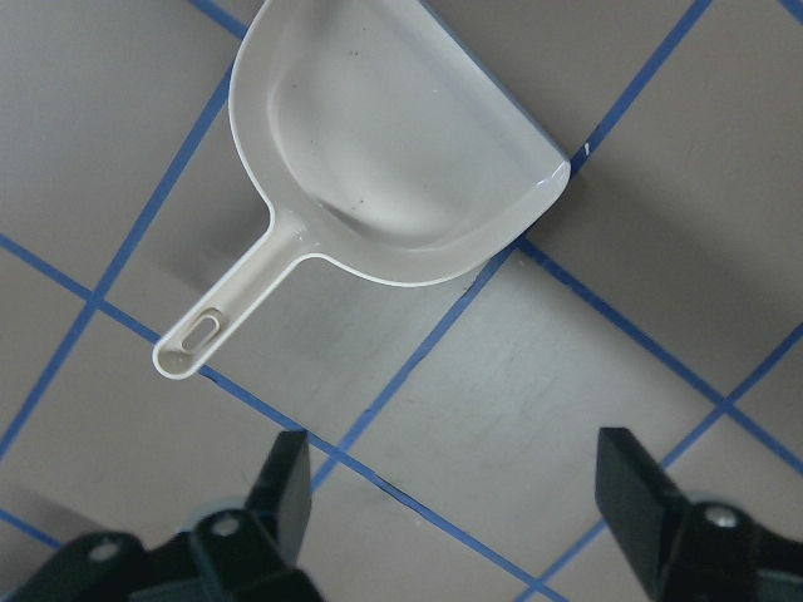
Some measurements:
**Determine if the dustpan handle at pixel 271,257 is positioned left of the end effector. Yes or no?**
Yes

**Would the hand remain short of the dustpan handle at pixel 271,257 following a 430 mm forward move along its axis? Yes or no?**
No

